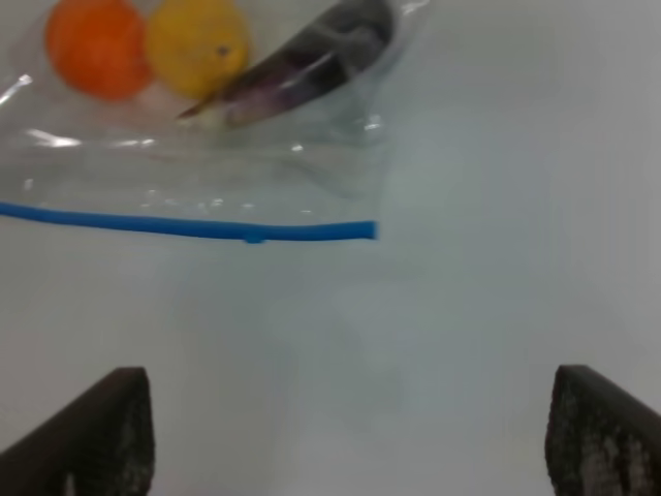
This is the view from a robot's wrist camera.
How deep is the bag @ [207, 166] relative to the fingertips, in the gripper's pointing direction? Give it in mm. 365 millimeters forward.
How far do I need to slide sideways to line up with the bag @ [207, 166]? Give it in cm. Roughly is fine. I'd say 10 centimeters to the left.
